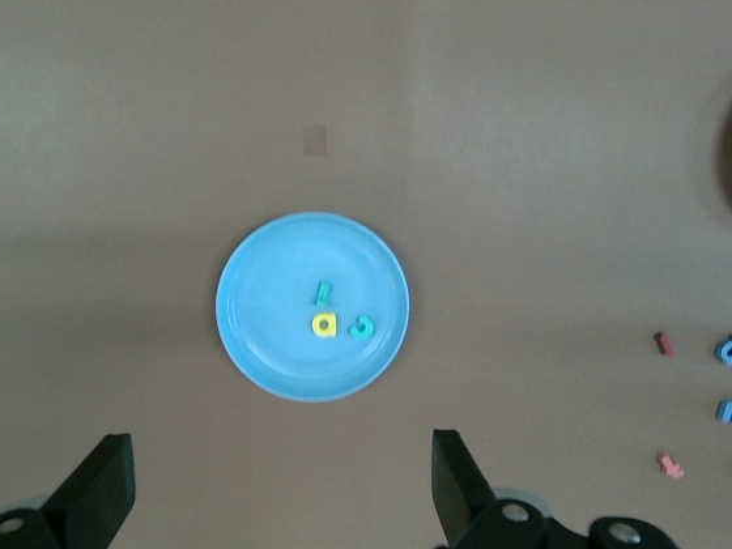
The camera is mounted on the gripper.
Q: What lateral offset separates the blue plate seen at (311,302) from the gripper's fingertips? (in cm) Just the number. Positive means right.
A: +0.3
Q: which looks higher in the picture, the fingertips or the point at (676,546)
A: the fingertips
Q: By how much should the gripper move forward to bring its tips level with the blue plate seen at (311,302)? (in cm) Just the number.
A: 37.8
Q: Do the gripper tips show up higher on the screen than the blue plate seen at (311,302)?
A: no
